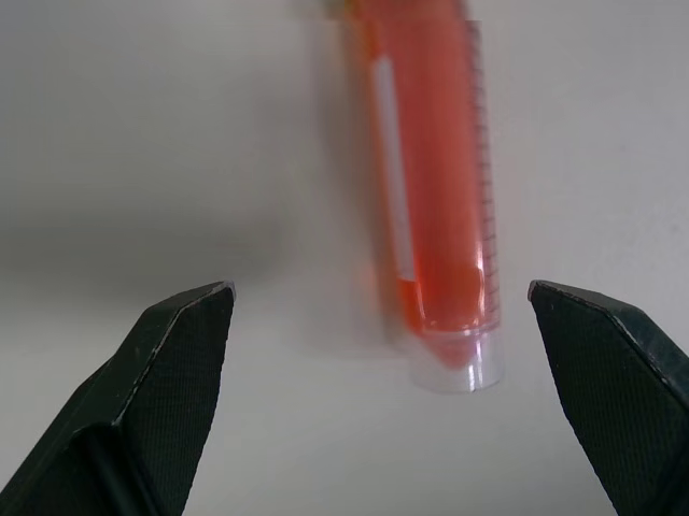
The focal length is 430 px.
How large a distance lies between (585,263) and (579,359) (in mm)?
67

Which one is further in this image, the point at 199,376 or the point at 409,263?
the point at 409,263

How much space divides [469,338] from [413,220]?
0.036m

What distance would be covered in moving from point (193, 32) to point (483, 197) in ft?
0.293

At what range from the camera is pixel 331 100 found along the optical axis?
11.3 cm

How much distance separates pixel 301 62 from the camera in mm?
110

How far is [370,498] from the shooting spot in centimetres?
13.0

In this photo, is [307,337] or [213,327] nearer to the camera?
[213,327]

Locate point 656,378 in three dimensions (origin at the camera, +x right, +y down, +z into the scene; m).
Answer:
(0.046, 0.017, 0.062)

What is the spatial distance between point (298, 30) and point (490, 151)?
0.205 feet

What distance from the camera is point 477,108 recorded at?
4.71 inches

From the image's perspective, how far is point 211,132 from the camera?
0.107 metres

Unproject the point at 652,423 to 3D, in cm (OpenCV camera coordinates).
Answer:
(4.6, 2.4, 6.2)

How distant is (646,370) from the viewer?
6.4 cm

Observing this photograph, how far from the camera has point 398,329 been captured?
0.127 metres

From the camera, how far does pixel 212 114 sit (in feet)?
0.349

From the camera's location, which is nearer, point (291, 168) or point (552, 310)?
point (552, 310)

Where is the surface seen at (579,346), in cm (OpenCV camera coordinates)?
(4.5, 1.6, 8.0)

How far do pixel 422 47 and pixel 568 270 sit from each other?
0.274 feet

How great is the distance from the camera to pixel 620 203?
13.8 cm

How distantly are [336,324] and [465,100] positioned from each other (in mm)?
68
